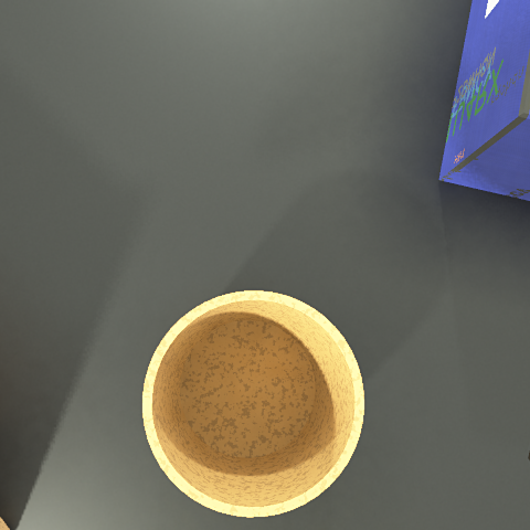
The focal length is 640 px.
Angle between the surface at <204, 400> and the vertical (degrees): 90°
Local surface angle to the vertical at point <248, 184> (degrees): 90°
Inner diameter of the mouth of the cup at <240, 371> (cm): 4.6 cm
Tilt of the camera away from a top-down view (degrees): 8°
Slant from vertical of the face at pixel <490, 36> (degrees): 0°
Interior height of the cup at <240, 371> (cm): 4.9 cm
